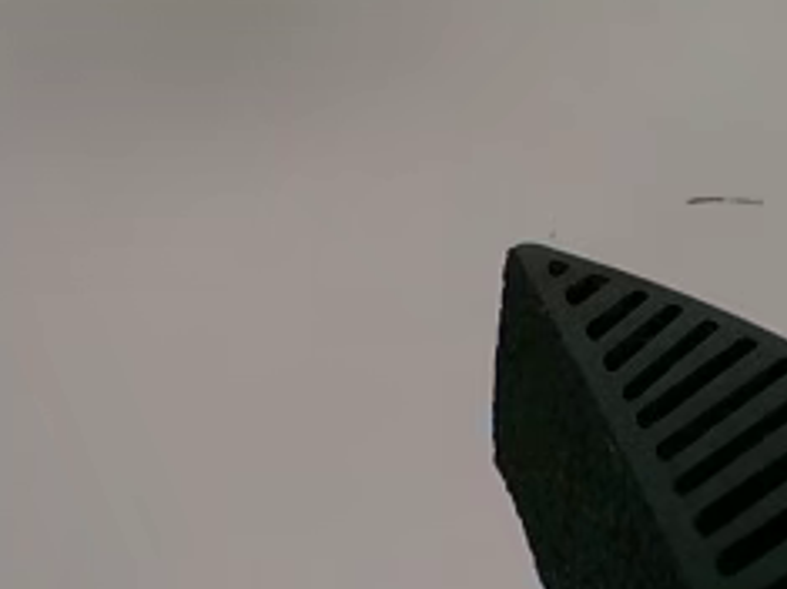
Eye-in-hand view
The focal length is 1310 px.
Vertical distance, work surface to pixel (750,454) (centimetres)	22
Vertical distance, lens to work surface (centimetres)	31
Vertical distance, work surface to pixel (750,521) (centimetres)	23
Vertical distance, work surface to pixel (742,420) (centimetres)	22
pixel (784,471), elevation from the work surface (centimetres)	23
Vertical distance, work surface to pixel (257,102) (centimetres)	0
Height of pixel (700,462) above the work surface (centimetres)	22
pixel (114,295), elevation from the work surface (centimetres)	0
